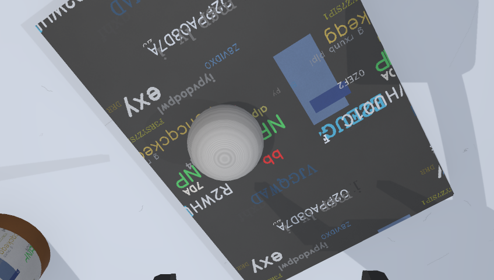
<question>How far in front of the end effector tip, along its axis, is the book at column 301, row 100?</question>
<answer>~11.9 centimeters</answer>
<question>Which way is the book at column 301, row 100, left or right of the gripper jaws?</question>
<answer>Right</answer>
